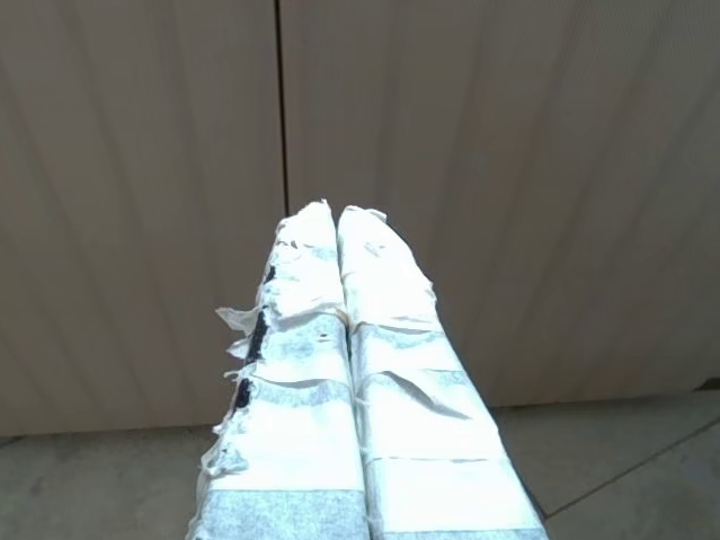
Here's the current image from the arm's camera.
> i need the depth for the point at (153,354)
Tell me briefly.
Depth: 24.7 inches.
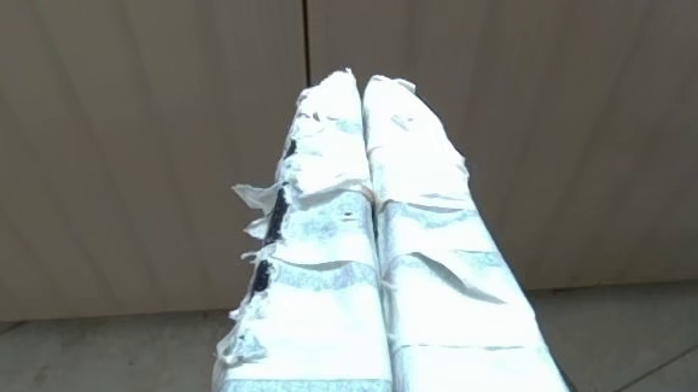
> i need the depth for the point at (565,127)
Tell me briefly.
Depth: 21.9 inches.
